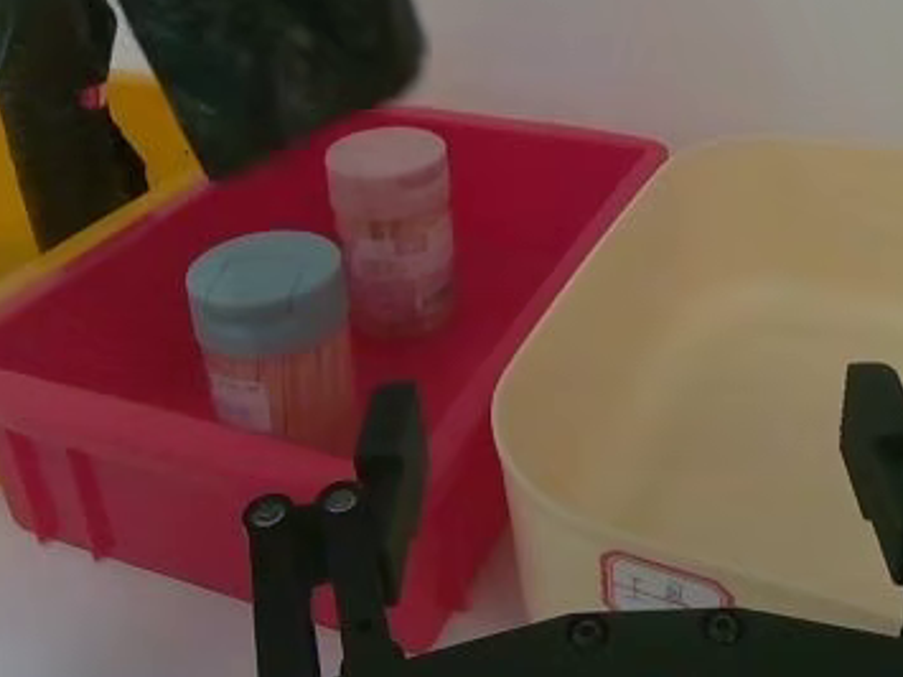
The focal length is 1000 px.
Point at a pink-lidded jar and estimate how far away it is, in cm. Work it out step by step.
Position in the image: (387, 171)
Edges: (384, 127), (398, 333)
Size in the image = sqrt((398 - 384)^2 + (333 - 127)^2) = 206 px
True size ≈ 8.7 cm
Distance = focal length * true size / size in the image = 1000 * 8.7 / 206 = 42.2 cm
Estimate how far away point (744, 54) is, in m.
0.493
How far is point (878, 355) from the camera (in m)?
0.427
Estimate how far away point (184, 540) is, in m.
0.302
